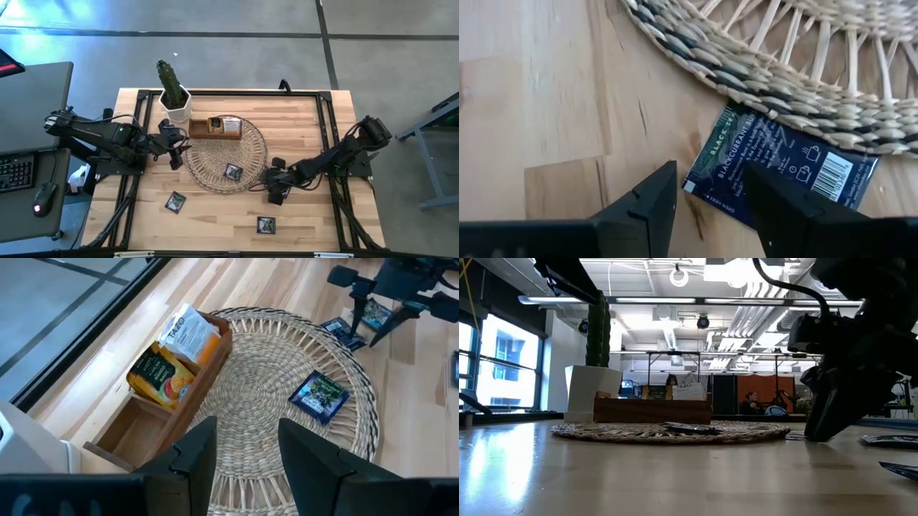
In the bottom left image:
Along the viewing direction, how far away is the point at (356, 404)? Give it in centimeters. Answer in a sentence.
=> The distance from the camera to the point at (356, 404) is 33.5 cm.
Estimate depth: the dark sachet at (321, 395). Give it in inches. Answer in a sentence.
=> The camera sees the dark sachet at (321, 395) at a depth of 13.2 in.
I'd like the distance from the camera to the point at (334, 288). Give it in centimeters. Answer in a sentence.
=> From where the picture was taken, the point at (334, 288) is about 48.9 cm away.
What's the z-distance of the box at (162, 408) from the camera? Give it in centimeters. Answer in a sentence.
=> From where the picture was taken, the box at (162, 408) is about 29.2 cm away.
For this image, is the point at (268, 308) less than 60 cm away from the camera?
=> yes
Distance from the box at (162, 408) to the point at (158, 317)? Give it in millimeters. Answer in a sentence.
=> The point at (158, 317) and the box at (162, 408) sit about 230 mm from each other.
